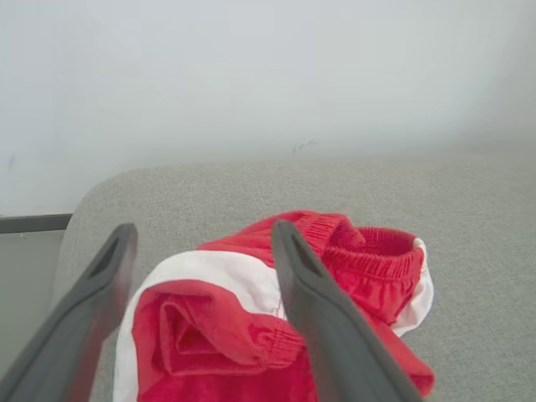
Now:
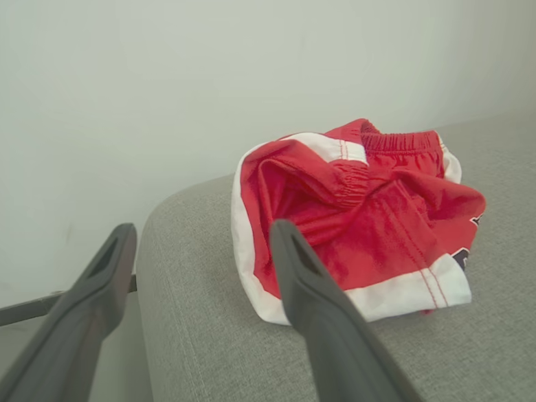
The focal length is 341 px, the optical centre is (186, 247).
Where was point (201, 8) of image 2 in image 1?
out of view
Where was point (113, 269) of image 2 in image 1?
on the gripper
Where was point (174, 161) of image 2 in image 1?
[152, 99]
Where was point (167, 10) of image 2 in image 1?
out of view
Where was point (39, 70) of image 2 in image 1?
out of view
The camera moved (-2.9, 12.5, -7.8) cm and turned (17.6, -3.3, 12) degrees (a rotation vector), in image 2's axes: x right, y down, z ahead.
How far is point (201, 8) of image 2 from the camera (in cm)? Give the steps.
In image 1: out of view, so can't triangulate
Depth by eye: about 56.8 cm
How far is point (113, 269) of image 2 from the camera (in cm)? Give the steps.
In image 1: it moves with the camera, so can't triangulate
Depth by eye: about 9.1 cm
